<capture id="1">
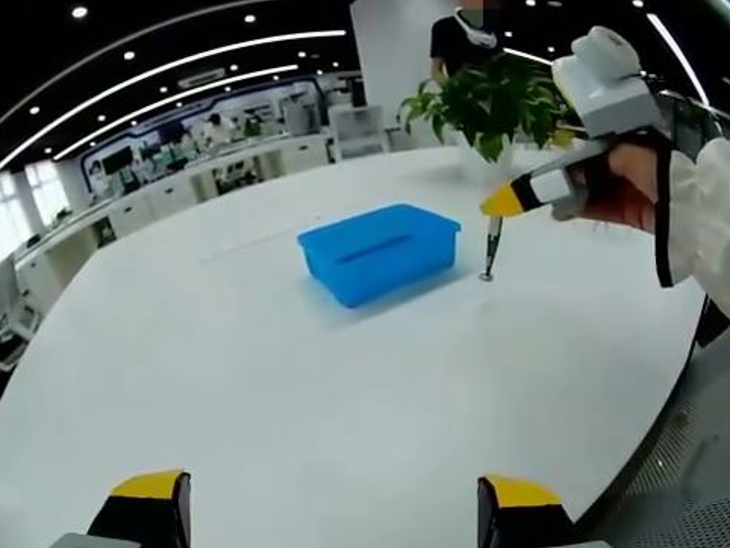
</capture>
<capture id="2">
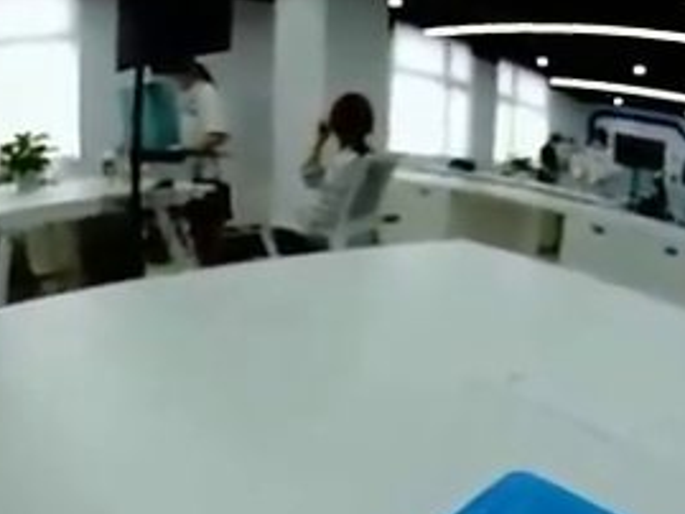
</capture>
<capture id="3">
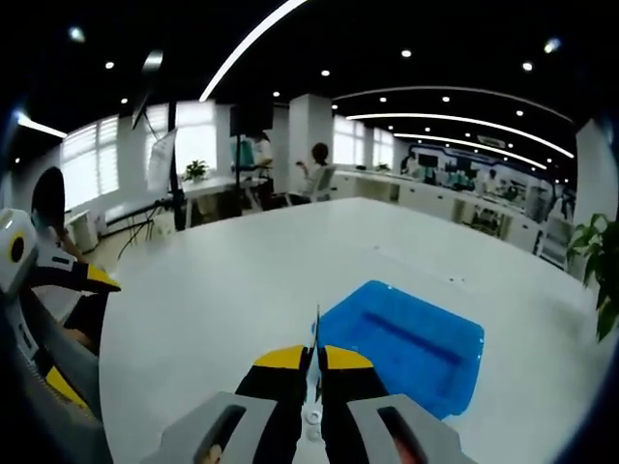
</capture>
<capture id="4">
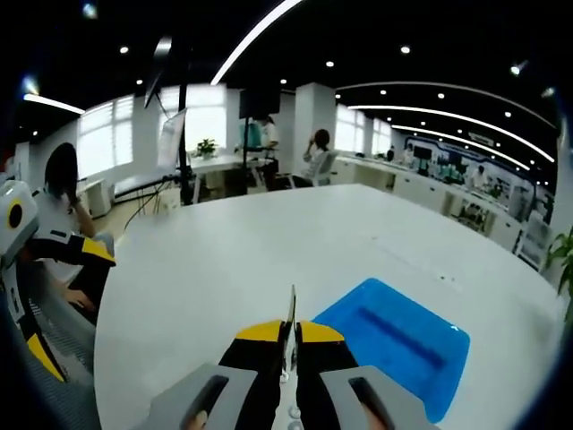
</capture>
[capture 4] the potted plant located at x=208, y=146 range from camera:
277.2 cm.
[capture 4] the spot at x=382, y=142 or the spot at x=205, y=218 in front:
The spot at x=205, y=218.
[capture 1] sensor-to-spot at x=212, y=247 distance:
56.7 cm.
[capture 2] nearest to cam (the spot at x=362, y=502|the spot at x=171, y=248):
The spot at x=362, y=502.
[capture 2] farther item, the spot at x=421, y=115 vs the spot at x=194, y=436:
The spot at x=421, y=115.
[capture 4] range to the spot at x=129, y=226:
44.1 cm.
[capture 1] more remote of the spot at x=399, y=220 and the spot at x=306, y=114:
The spot at x=306, y=114.
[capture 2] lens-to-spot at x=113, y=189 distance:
212.7 cm.
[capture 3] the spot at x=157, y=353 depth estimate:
17.8 cm.
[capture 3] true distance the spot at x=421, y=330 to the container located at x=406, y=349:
3.1 cm.
